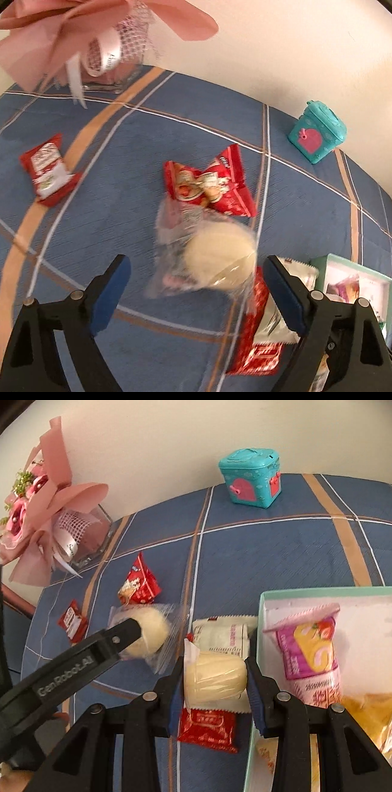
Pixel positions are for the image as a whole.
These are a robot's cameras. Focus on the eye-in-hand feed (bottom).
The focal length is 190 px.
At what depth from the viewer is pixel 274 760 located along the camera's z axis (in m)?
0.083

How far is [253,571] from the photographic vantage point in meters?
0.203

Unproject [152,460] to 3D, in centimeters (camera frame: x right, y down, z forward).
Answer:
(-9.9, -29.0, 31.1)

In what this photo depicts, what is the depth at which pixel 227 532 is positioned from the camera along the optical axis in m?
0.250

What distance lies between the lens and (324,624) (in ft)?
0.351

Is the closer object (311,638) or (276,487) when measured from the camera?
(311,638)

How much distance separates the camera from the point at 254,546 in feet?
0.721

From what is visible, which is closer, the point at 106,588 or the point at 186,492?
the point at 106,588

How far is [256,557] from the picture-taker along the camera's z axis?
21.1 centimetres

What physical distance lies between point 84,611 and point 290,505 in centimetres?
39.8

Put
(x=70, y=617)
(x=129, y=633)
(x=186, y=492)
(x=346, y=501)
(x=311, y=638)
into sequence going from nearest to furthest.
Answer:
1. (x=311, y=638)
2. (x=129, y=633)
3. (x=346, y=501)
4. (x=70, y=617)
5. (x=186, y=492)

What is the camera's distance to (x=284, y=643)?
0.373 ft

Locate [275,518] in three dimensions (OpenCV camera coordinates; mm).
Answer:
(111, -114, 233)

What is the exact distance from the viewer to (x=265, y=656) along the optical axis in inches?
5.28

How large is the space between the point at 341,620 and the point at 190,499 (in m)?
0.345

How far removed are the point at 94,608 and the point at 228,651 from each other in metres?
0.256

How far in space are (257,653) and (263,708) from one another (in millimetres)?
74
